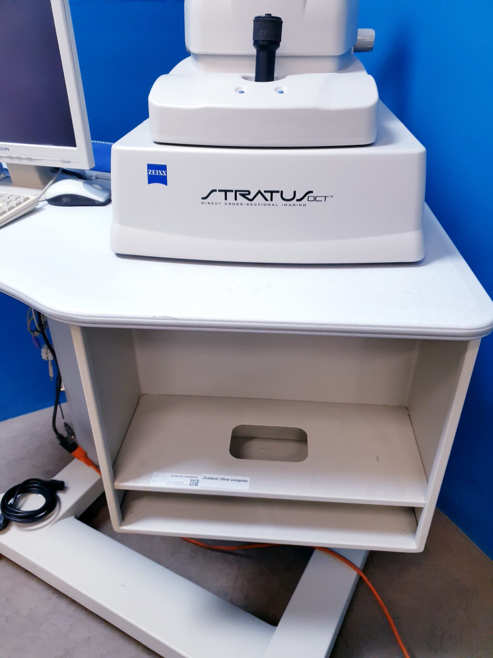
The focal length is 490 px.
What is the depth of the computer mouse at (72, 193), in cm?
96.6
